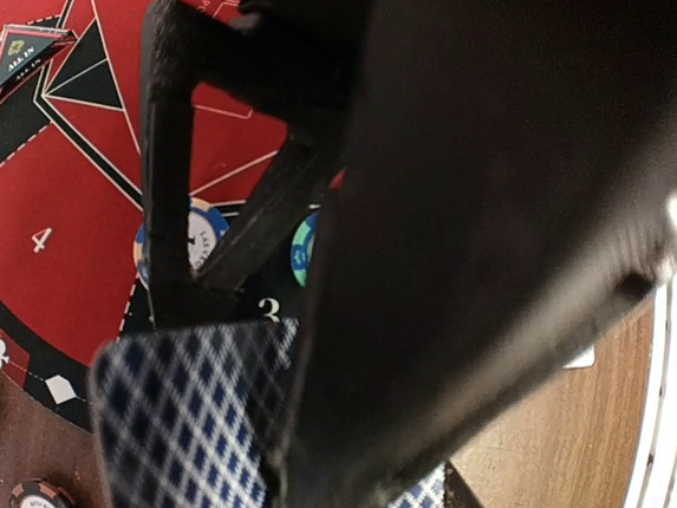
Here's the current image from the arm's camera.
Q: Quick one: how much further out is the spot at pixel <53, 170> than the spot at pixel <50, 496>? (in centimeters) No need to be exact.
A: 4
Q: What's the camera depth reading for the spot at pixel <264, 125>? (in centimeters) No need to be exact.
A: 17
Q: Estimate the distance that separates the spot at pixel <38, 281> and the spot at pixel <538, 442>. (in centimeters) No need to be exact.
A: 24
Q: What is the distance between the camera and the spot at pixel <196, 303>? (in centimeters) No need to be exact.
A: 10
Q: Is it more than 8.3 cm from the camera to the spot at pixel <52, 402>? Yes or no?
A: yes
